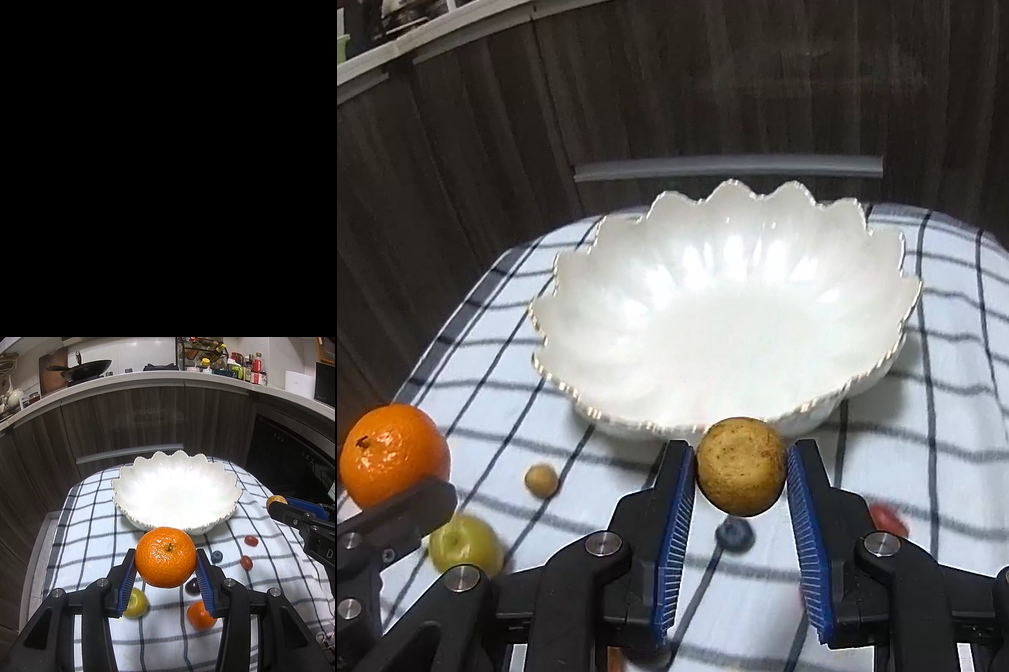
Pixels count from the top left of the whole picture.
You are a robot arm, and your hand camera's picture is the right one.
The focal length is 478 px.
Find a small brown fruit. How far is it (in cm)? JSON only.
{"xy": [540, 480], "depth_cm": 28.0}
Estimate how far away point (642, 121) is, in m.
0.778
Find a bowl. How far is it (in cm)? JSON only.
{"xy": [578, 287], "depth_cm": 38.3}
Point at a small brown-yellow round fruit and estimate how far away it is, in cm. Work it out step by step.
Location: (741, 466)
Opposite edges: (741, 417), (741, 517)
Size in the image = 517 - 417 = 100 px
Real size ≈ 2.6 cm
Distance = focal length × real size / size in the image = 478 × 2.6 / 100 = 12.4 cm
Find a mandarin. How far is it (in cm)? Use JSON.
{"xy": [393, 455], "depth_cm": 12.4}
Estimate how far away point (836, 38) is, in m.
0.619
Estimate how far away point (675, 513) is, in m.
0.090
